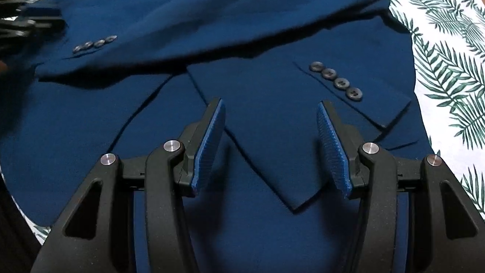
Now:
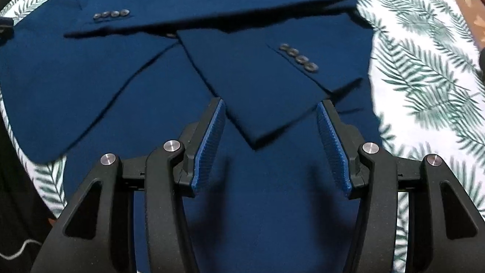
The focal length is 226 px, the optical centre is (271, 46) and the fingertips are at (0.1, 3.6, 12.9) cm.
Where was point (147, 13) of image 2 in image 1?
[139, 34]
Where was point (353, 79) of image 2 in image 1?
[404, 105]
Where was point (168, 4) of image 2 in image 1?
[167, 17]
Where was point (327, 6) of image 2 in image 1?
[359, 8]
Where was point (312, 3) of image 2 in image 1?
[343, 6]
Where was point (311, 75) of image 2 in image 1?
[355, 104]
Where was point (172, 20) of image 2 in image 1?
[173, 39]
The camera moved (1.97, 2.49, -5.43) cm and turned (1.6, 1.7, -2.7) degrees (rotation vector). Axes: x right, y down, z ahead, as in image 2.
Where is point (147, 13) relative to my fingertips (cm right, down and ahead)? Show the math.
In image 1: (139, 34)
Lens distortion: too large to triangulate
Depth: about 25.4 cm
Right of the camera: about -15.7 cm
Down from the camera: about -4.2 cm
Offset = (right, down, depth) - fingertips = (-15.7, -4.2, 25.4) - (0.1, 3.6, 12.9) = (-15.8, -7.8, 12.5) cm
Between the fingers? no
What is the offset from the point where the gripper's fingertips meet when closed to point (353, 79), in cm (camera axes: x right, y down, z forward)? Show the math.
In image 1: (404, 105)
Lens distortion: too large to triangulate
Depth: about 21.5 cm
Right of the camera: about 8.3 cm
Down from the camera: about 3.3 cm
Offset = (right, down, depth) - fingertips = (8.3, 3.3, 21.5) - (0.1, 3.6, 12.9) = (8.2, -0.3, 8.6) cm
Between the fingers? no
